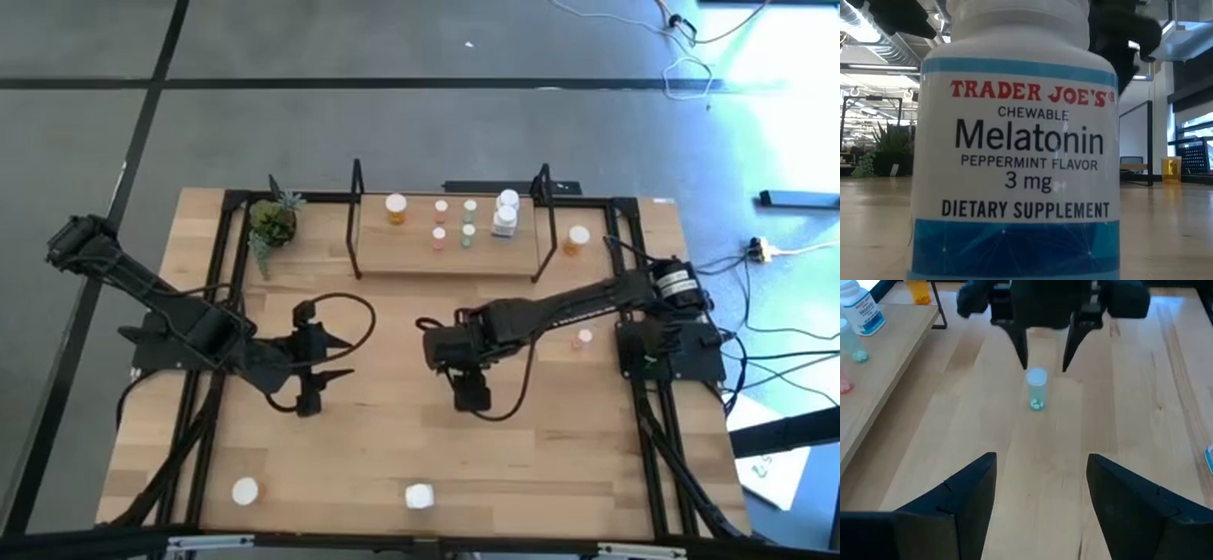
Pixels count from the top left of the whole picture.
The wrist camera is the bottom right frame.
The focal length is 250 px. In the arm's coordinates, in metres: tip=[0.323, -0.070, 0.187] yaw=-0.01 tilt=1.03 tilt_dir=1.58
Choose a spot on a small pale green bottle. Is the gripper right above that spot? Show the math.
Small pale green bottle: pixel (1036, 391)
Going straight down, the gripper lands at: (1035, 558)
Gap right in the image: about 0.007 m
Gap up in the image: about 0.188 m
Image right, in the arm's axes = (cos(yaw), sin(yaw)) = (cos(-0.01), sin(-0.01)) = (1.000, -0.010)
Image up, in the arm's axes = (-sin(yaw), cos(yaw)) = (0.010, 1.000)
Move = gap right * image right + gap up * image up = 0.007 * (1.000, -0.010) + 0.188 * (0.010, 1.000) = (0.009, 0.188) m
Target = tip + move = (0.323, -0.070) + (0.009, 0.188) = (0.332, 0.118) m
Length of the move = sqrt(0.009^2 + 0.188^2) = 0.188 m
Lined up (within 0.02 m)? 0.188 >= 0.02, so no
